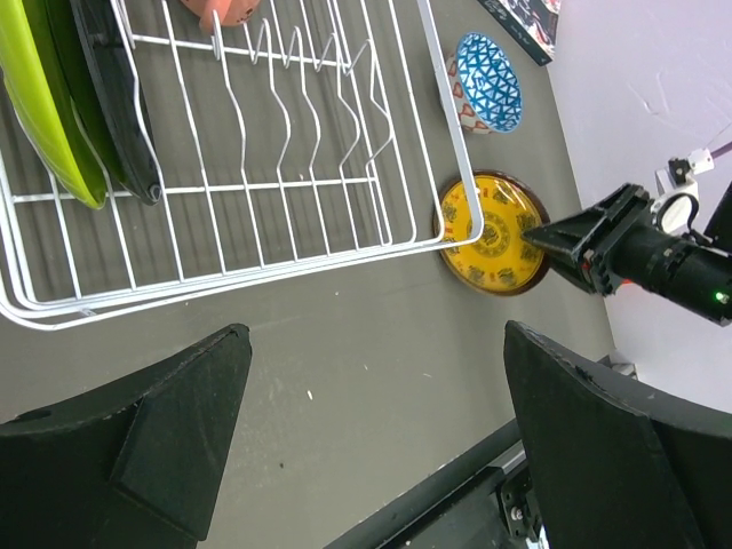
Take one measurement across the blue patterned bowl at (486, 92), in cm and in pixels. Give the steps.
Real size ≈ 11.2 cm
Edges: (473, 32), (495, 130)
Apparent size = √((495 - 473)² + (130 - 32)²) = 100 px
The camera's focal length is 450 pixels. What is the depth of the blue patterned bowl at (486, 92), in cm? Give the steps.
Depth = focal length · real size / apparent size = 450 · 11.2 / 100 = 50.4 cm
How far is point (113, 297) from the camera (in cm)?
27.8
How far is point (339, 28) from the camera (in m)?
0.45
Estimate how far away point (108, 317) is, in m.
0.27
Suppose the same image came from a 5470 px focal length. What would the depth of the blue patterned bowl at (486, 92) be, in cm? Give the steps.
Depth = focal length · real size / apparent size = 5470 · 11.2 / 100 = 612.6 cm
